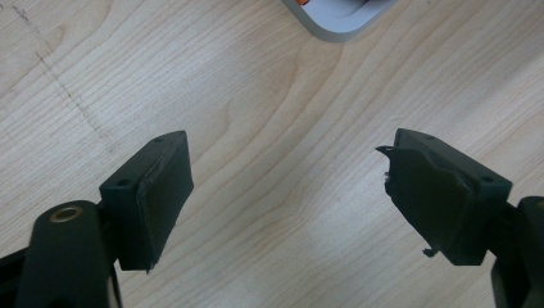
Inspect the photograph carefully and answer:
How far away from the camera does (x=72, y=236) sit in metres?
0.062

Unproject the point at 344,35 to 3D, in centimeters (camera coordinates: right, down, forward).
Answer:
(4.3, -7.0, 16.3)

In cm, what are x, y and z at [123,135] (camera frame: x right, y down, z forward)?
(-8.7, -1.1, 16.2)

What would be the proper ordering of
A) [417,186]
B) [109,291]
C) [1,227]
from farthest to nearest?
[1,227] > [417,186] > [109,291]

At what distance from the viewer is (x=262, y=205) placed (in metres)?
0.164

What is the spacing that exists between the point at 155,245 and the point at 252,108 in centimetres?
10.6

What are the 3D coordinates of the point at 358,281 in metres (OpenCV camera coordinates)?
(0.051, 0.076, 0.164)

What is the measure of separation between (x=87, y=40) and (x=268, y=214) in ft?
0.487

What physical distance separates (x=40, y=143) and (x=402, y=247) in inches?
8.70

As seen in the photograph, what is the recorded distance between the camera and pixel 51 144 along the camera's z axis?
0.160 metres

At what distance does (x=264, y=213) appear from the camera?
0.164m

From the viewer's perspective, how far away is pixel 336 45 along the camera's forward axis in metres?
0.172

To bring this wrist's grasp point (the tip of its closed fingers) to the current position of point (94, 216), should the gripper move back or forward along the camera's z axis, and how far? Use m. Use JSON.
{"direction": "back", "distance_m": 0.039}

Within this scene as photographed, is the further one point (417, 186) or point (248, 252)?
point (248, 252)

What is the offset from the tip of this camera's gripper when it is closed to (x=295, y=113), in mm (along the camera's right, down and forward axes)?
(9, -20, 60)

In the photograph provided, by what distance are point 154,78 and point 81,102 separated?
0.044m

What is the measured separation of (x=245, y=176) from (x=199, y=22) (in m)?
0.097

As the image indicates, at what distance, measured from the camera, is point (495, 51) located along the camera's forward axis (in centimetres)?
17.7

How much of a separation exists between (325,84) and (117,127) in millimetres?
126

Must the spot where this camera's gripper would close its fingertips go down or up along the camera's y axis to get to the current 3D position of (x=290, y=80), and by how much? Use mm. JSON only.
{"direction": "up", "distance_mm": 40}

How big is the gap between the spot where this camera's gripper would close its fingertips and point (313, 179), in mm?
65

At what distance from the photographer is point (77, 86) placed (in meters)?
0.162

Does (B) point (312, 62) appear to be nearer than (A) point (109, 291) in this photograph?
No

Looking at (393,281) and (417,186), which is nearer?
(417,186)

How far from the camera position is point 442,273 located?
167 millimetres

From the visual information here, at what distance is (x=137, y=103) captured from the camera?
0.163 m

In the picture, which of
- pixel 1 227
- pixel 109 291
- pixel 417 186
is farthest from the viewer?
pixel 1 227
